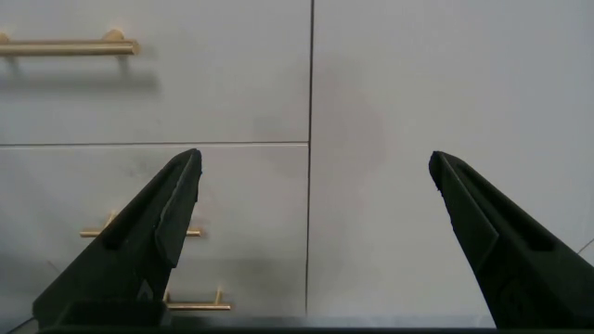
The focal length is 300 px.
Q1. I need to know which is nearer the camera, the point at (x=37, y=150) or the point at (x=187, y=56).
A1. The point at (x=187, y=56) is the nearer one.

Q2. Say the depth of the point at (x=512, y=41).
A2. Its depth is about 25.1 cm.

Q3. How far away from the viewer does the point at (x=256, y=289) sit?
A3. About 58.6 cm.

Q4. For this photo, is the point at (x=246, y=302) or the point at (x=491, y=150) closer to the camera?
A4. The point at (x=491, y=150), it seems.

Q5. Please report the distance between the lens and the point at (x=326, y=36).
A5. It's 24.3 cm away.

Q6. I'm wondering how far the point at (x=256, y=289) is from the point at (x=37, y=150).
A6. approx 41.9 cm

